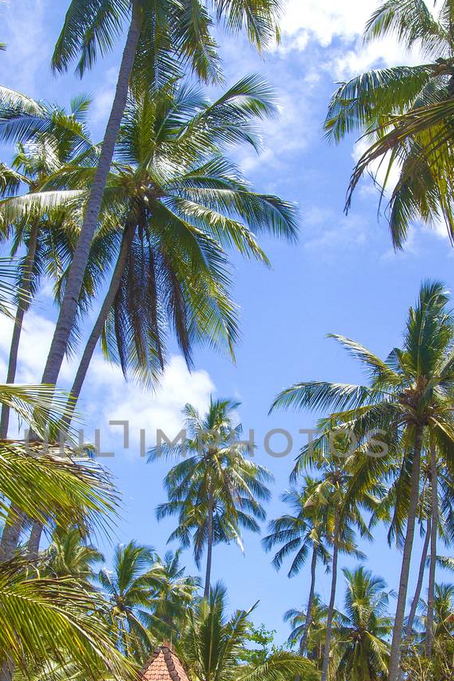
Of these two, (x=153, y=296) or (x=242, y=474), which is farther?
(x=242, y=474)

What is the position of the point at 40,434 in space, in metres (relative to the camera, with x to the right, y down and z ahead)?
(-1.29, 0.65, 5.51)

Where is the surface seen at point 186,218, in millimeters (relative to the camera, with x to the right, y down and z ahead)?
(-751, -2178, 15053)

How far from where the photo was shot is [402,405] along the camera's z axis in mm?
16967

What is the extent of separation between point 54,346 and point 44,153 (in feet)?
24.7

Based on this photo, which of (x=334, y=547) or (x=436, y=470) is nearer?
(x=436, y=470)

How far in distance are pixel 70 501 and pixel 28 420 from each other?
2.27 ft

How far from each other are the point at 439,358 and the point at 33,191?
9.13 m

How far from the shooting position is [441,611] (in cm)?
3430

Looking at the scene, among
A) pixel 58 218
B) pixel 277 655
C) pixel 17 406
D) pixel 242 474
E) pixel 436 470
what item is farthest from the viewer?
pixel 242 474

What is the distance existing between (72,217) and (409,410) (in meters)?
7.84

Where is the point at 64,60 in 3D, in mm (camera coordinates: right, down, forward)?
(-2420, -4104, 12492)

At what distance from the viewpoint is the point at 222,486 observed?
33.8 m

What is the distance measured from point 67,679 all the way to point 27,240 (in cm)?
1472

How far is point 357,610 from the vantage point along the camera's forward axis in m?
32.4

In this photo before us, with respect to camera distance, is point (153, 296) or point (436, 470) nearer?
point (153, 296)

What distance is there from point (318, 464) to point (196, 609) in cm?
957

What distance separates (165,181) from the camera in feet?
47.4

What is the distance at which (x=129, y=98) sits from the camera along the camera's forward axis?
1501cm

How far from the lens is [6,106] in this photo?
15.1m

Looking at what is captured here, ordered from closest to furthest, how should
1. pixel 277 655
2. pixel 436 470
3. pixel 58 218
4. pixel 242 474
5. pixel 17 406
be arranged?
pixel 17 406, pixel 58 218, pixel 436 470, pixel 277 655, pixel 242 474

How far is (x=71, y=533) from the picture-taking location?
22.1 ft

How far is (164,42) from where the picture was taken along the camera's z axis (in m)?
13.0
